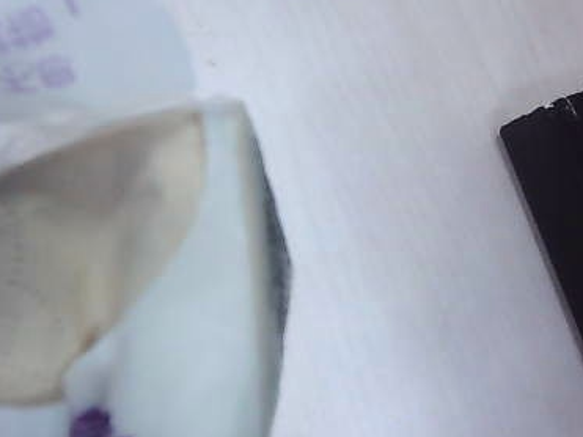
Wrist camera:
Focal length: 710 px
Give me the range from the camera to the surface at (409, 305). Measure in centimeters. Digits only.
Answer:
23.7
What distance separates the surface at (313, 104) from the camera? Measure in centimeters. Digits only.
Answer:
24.1
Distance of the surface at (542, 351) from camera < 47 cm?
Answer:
yep
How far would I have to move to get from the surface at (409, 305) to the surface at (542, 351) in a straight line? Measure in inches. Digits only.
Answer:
1.8
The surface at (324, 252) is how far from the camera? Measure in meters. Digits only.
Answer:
0.234
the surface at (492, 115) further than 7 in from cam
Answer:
yep
